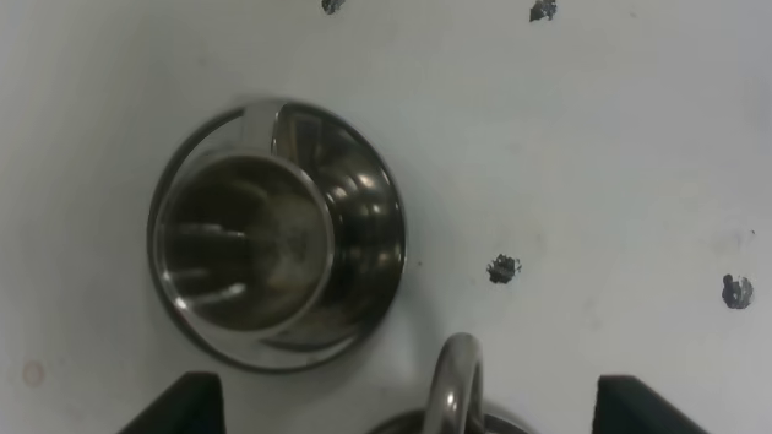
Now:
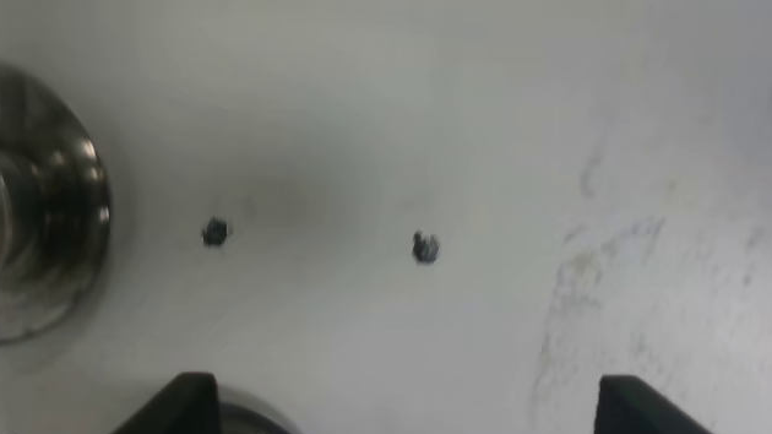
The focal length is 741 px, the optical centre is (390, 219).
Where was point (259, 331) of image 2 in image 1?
[545, 373]
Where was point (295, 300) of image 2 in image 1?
[586, 343]
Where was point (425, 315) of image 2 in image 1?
[733, 365]
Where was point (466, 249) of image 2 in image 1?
out of view
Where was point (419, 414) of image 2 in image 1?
out of view
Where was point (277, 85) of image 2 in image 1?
[575, 122]
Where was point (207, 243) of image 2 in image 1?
[494, 278]
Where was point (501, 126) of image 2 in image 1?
out of view
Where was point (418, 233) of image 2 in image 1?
[728, 276]
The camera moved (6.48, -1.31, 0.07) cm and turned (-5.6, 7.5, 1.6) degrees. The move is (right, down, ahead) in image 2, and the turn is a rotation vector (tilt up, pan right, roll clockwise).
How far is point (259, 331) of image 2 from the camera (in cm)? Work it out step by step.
In image 1: (545, 373)
Lens distortion: small
Corrected for the turn = (545, 373) rotated by (5.6, -7.5, -1.6) degrees = (447, 294)
Parallax in x = 447 - 259 = 188 px
Pixels from centre = 447 - 390 = 57 px
Depth = (focal length * move right - pixels from centre * move ahead) / parallax = (741 * 6.48 - 57 * 0.07) / 188 = (4801.68 - 3.99) / 188 = 4797.69 / 188 = 25.5 cm
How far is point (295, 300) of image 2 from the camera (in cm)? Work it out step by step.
In image 1: (586, 343)
Lens distortion: small
Corrected for the turn = (586, 343) rotated by (5.6, -7.5, -1.6) degrees = (486, 263)
Parallax in x = 486 - 295 = 191 px
Pixels from centre = 486 - 390 = 96 px
Depth = (focal length * move right - pixels from centre * move ahead) / parallax = (741 * 6.48 - 96 * 0.07) / 191 = (4801.68 - 6.72) / 191 = 4794.96 / 191 = 25.1 cm
